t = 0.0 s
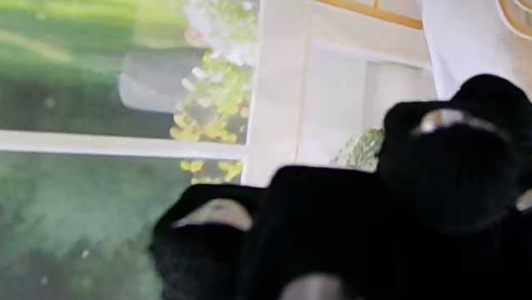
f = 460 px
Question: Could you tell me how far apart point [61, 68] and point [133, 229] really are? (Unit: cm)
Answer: 12.6

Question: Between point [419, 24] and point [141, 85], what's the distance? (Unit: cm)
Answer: 28.2

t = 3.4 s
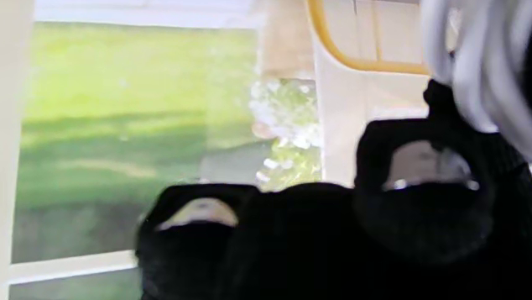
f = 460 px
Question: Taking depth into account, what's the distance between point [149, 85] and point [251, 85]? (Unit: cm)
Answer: 7.7

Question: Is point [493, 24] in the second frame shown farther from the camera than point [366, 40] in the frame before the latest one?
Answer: No

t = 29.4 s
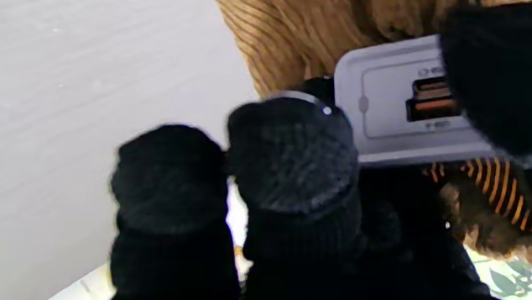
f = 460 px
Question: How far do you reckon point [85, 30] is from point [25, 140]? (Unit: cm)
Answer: 8.3

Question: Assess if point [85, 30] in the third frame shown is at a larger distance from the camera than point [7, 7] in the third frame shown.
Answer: Yes

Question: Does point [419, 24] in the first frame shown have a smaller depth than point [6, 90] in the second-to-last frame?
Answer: No

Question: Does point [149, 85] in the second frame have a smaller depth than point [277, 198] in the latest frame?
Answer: No

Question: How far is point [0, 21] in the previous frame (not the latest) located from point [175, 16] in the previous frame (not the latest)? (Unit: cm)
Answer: 11.6

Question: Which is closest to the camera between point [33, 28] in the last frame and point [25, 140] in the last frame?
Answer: point [33, 28] in the last frame

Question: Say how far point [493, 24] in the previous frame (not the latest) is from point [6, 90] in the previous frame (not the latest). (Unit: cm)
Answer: 36.1

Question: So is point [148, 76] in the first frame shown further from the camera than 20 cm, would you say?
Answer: Yes

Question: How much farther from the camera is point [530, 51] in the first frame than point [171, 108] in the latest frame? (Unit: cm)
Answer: 14.5

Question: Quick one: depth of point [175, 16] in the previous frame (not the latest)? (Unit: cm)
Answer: 39.4

